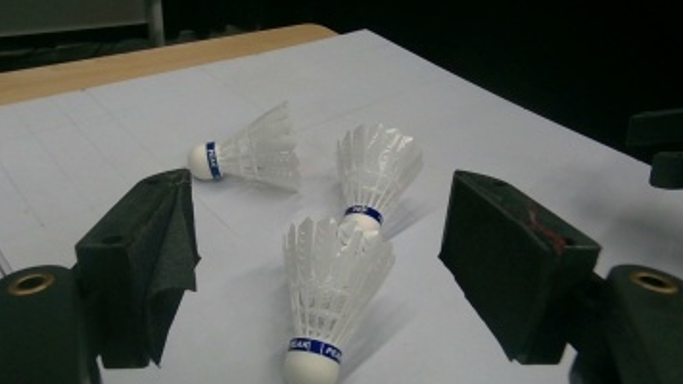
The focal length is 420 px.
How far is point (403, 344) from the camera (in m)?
0.229
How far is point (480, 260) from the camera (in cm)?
9.6
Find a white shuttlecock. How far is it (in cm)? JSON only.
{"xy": [340, 260], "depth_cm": 20.0}
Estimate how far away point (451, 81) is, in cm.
51.5
